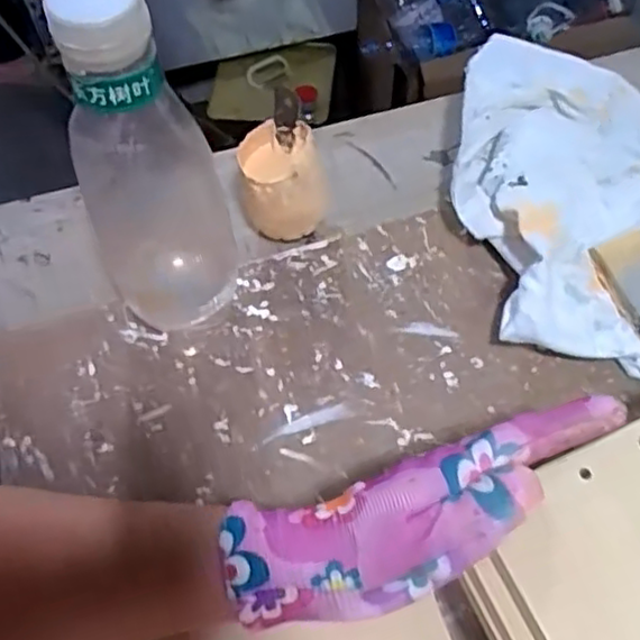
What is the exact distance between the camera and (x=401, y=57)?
129.1cm

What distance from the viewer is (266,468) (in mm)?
442

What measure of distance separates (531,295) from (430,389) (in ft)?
0.279

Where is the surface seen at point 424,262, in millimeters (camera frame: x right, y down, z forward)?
(73, -40, 510)

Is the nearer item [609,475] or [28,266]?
[609,475]

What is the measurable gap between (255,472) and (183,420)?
55 millimetres

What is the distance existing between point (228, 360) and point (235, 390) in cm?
2.2

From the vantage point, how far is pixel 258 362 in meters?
0.477

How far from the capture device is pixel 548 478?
0.314 meters

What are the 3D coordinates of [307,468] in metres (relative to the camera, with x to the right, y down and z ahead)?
(-0.007, 0.087, 0.440)

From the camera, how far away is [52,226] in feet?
1.818

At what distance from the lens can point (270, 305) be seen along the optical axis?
49.9 cm

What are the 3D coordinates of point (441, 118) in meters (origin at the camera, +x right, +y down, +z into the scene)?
(0.097, -0.161, 0.579)

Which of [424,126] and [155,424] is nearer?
[155,424]

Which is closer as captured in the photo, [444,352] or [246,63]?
[444,352]

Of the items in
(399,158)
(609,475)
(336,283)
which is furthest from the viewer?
(399,158)

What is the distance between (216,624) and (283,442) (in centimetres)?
13.0

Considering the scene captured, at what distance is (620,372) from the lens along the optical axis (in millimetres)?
453

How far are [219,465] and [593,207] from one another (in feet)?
0.962

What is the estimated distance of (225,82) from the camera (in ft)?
5.262

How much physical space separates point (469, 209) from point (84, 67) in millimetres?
271

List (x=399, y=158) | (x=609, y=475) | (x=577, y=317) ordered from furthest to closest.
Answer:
(x=399, y=158), (x=577, y=317), (x=609, y=475)

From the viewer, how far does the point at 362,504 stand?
309 millimetres
